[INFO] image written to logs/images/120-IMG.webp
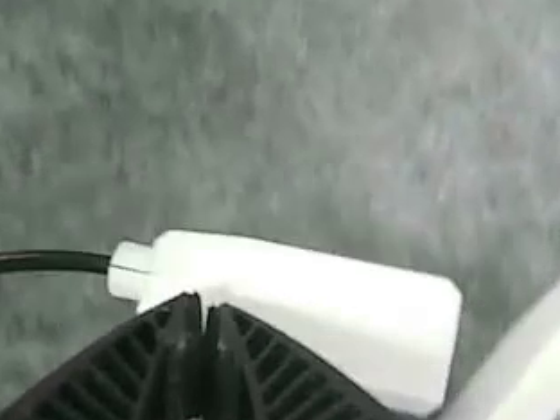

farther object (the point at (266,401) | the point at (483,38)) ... the point at (483,38)
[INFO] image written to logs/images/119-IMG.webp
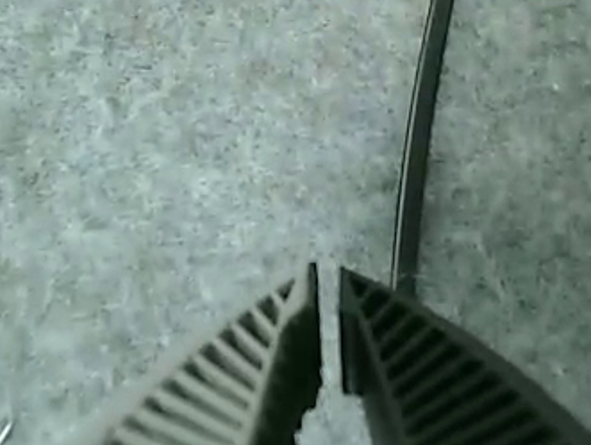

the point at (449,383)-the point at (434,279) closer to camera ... the point at (449,383)
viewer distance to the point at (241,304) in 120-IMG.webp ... 13.5cm
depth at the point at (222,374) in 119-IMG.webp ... 10.1cm
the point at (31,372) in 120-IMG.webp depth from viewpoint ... 15.1cm
